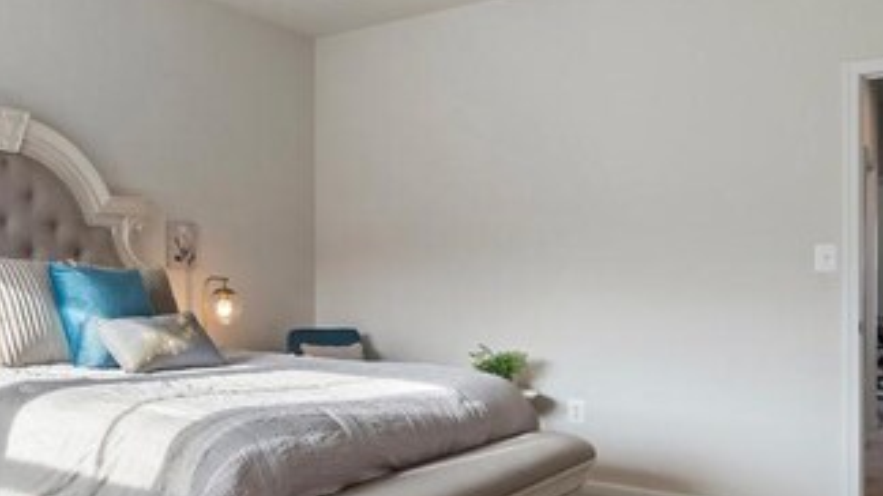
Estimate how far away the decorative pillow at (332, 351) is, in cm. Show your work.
Opposite edges: (298, 350), (365, 350)
Physical span ≈ 36.4 cm
Apparent span = 365 − 298 = 67 px
Focal length ≈ 870 px
Depth = focal length × physical span ÷ apparent span = 870 × 36.4 ÷ 67 = 472.7 cm
